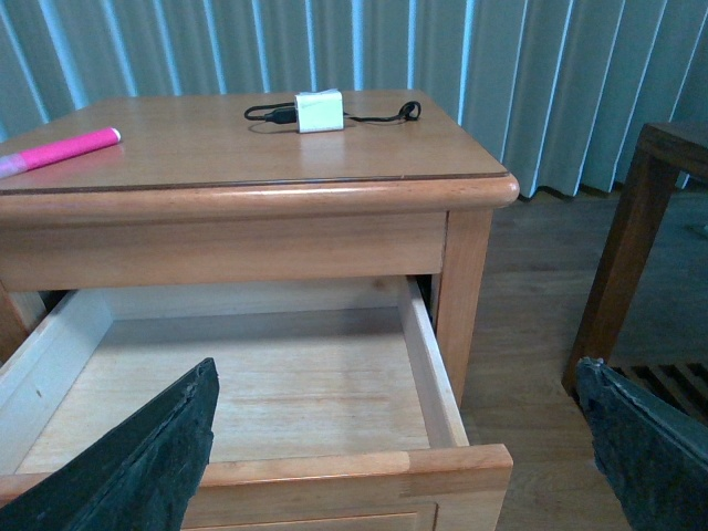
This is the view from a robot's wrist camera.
(1) What depth would a depth sensor at the camera report for point column 63, row 23 in cm? Return JSON.
Solution: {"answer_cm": 114.6}
(2) What's the distance from my viewpoint to point column 225, row 398 in cm? Return JSON.
Solution: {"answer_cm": 41.0}
(3) I want the one farther from the camera, point column 335, row 128 or point column 195, row 269. Return JSON.
Solution: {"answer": "point column 335, row 128"}
(4) How far does point column 8, row 446 lie from the point of view of this shot in cm? Return JSON.
Solution: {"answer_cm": 33.5}
(5) Point column 505, row 455 — depth in cm? Return JSON.
Solution: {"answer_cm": 23.7}
(6) Depth of point column 113, row 23 from the viewer in cm? Return JSON.
Solution: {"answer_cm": 116.1}
